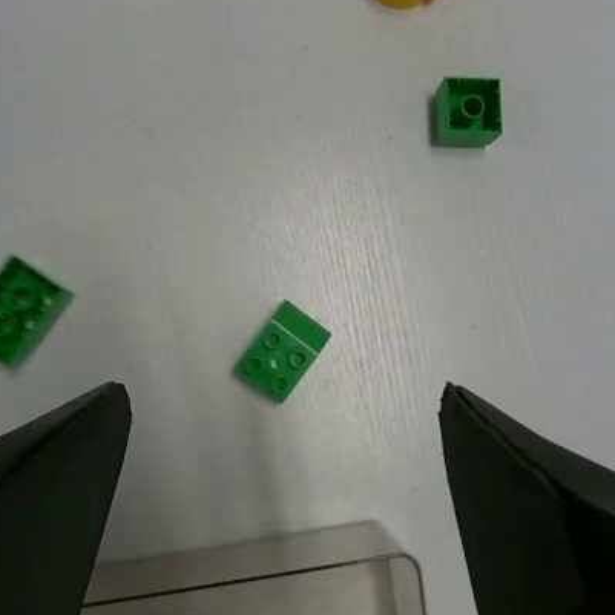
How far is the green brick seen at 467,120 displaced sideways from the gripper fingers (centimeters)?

About 9.1 cm to the right.

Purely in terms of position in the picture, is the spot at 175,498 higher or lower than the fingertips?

The spot at 175,498 is lower in the picture.

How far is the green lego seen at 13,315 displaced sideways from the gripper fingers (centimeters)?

About 14.3 cm to the left.

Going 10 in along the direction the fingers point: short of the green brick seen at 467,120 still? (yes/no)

no

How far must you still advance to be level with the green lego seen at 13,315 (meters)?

About 0.114 m, forward only.

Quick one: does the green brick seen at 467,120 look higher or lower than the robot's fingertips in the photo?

The green brick seen at 467,120 is higher in the photo.

